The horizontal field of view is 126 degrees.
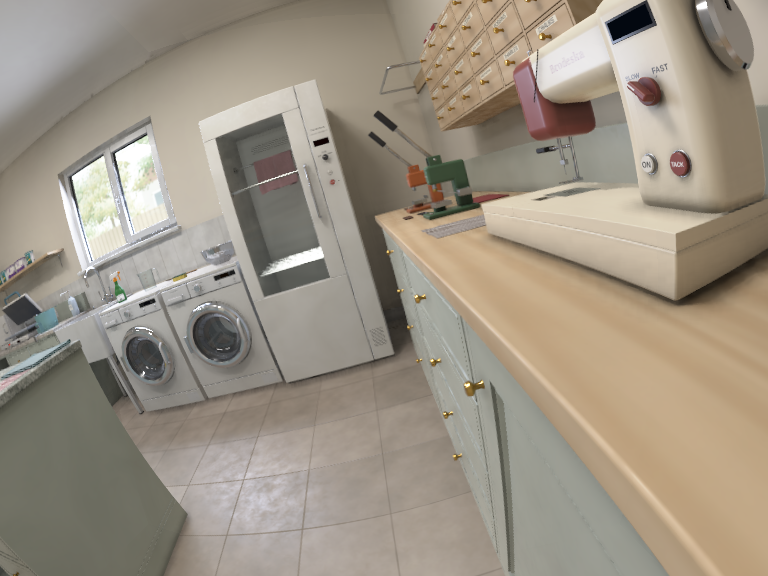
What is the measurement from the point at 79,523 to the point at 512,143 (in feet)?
6.681

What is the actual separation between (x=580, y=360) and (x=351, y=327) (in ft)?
6.210

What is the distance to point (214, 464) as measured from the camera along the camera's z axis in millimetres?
1476

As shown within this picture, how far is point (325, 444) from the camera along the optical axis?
1494 millimetres

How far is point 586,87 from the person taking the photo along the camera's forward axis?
13.13 inches

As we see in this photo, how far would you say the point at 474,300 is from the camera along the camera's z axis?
34.9cm

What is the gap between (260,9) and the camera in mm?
1963

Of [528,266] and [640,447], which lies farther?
[528,266]

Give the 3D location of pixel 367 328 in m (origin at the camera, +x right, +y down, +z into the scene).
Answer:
(-0.098, 0.241, 2.066)

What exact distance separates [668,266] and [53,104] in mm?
3669

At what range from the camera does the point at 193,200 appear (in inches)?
92.55

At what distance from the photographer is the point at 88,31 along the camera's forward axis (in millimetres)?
1213

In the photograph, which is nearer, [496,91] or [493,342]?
[493,342]

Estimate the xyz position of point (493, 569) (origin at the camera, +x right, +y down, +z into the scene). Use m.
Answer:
(0.308, 0.792, 0.723)

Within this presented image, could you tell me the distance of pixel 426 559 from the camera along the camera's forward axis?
32.30 inches

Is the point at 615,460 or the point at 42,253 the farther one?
the point at 42,253

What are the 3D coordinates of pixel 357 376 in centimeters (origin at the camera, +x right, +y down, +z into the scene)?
(-15.9, 53.1, 204.4)

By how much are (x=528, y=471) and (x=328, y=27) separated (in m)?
2.856

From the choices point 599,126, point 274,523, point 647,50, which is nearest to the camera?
point 647,50

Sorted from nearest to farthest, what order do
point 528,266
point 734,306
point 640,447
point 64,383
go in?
1. point 640,447
2. point 734,306
3. point 528,266
4. point 64,383

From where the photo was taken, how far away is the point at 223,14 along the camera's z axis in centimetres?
183.8

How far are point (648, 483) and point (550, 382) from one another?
9.4 cm

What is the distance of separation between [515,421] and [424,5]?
202.4cm
